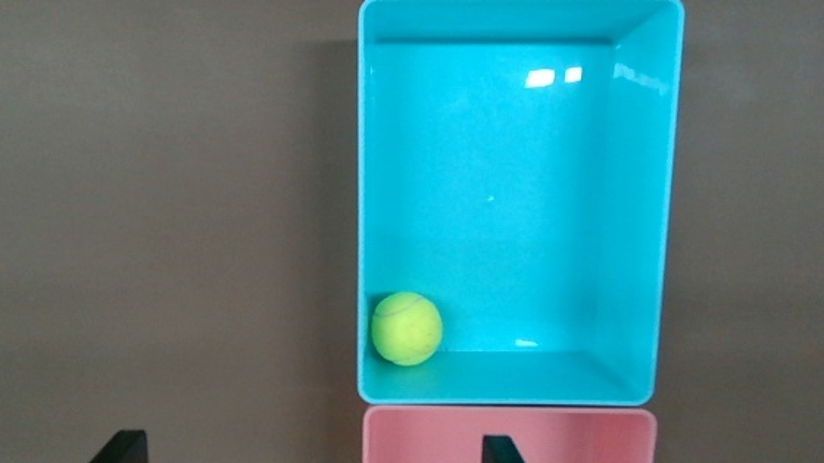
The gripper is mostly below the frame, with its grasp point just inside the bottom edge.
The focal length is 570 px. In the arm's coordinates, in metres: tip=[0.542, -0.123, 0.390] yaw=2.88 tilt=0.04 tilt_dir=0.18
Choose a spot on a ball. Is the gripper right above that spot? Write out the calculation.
Ball: pixel (406, 319)
Spot straight below the gripper: (356, 247)
Error right in the image ~ 0.045 m
Error up in the image ~ -0.056 m
Image right, in the arm's axes = (cos(yaw), sin(yaw)) = (cos(2.88), sin(2.88)) = (-0.966, 0.259)
Image up, in the arm's axes = (-sin(yaw), cos(yaw)) = (-0.259, -0.966)
Move = error right * image right + error up * image up = 0.045 * (-0.966, 0.259) + (-0.056) * (-0.259, -0.966) = (-0.029, 0.066) m
Goal = tip + move = (0.542, -0.123) + (-0.029, 0.066) = (0.513, -0.057) m
Length of the move = sqrt((-0.029)**2 + 0.066**2) = 0.072 m
Lined up (within 0.02 m)? 0.072 >= 0.02, so no
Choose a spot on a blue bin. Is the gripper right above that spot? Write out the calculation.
Blue bin: pixel (518, 113)
Spot straight below the gripper: (356, 247)
Error right in the image ~ 0.154 m
Error up in the image ~ 0.126 m
Image right, in the arm's axes = (cos(yaw), sin(yaw)) = (cos(2.88), sin(2.88)) = (-0.966, 0.259)
Image up, in the arm's axes = (-sin(yaw), cos(yaw)) = (-0.259, -0.966)
Move = error right * image right + error up * image up = 0.154 * (-0.966, 0.259) + 0.126 * (-0.259, -0.966) = (-0.181, -0.082) m
Goal = tip + move = (0.542, -0.123) + (-0.181, -0.082) = (0.361, -0.205) m
Length of the move = sqrt((-0.181)**2 + (-0.082)**2) = 0.199 m
Lined up (within 0.02 m)? 0.199 >= 0.02, so no
